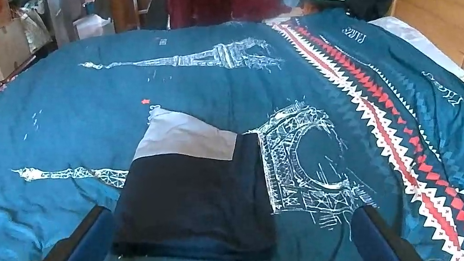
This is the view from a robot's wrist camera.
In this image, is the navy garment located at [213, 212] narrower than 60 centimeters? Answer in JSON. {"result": true}
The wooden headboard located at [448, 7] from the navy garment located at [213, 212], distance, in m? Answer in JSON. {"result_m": 1.217}
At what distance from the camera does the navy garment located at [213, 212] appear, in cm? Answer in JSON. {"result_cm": 42.4}
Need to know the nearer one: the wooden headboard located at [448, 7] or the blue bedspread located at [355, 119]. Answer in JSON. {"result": "blue bedspread"}
